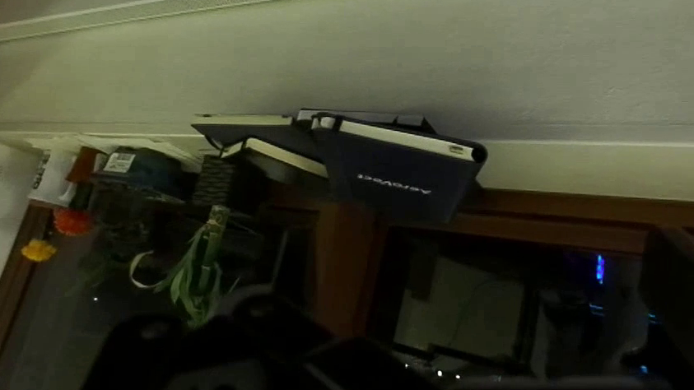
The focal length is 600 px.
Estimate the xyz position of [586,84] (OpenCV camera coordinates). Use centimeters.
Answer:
(20.3, -9.4, 50.3)

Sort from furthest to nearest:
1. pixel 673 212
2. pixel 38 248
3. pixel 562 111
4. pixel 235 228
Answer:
pixel 38 248 → pixel 235 228 → pixel 673 212 → pixel 562 111

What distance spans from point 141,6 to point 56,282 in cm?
55.0

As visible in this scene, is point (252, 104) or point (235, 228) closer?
point (252, 104)

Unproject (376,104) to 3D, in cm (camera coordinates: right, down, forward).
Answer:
(3.1, -9.4, 62.2)

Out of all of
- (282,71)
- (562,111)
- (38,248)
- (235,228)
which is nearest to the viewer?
(562,111)

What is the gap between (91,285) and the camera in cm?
104.2

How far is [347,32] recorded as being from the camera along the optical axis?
0.67 m

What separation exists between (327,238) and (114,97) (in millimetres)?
400

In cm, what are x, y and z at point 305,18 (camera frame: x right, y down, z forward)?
(-5.0, -21.1, 72.0)

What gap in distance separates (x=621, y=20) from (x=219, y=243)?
21.80 inches

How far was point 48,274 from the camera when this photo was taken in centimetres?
113.3

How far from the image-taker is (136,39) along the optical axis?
2.982 ft

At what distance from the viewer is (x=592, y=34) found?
512mm

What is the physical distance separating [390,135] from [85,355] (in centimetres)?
77.0

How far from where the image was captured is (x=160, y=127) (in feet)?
2.66

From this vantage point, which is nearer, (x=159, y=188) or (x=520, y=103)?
(x=520, y=103)

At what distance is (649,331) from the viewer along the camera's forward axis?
1.52 m

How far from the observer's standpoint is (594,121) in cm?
49.1

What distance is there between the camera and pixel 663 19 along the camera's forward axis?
19.02 inches

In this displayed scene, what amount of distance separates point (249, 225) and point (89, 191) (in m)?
0.31

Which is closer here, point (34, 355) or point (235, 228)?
point (235, 228)

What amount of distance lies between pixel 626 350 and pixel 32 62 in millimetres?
1497
